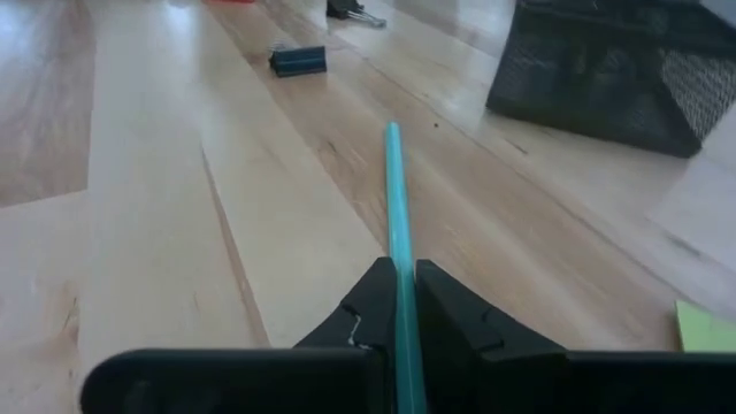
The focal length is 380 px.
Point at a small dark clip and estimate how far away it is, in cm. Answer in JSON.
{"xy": [298, 60], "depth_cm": 23.1}
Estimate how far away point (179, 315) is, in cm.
10.1
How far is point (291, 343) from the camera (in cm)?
9.8
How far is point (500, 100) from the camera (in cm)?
20.8
